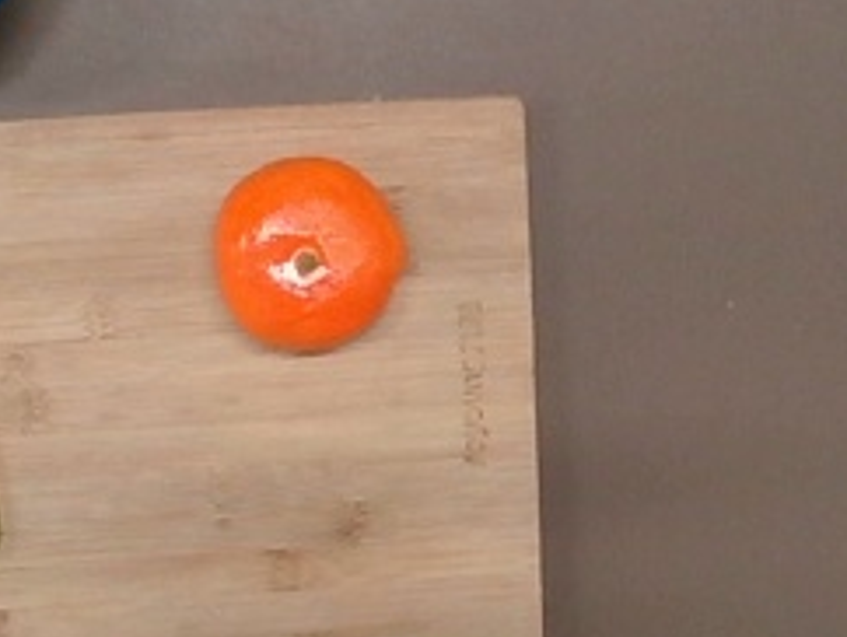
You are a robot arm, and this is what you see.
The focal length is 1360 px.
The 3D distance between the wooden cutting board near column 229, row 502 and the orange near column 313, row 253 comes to 127 mm.
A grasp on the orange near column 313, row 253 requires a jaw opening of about 71 mm.
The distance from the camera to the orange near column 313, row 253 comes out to 499 mm.
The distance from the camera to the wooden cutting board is 569 mm.
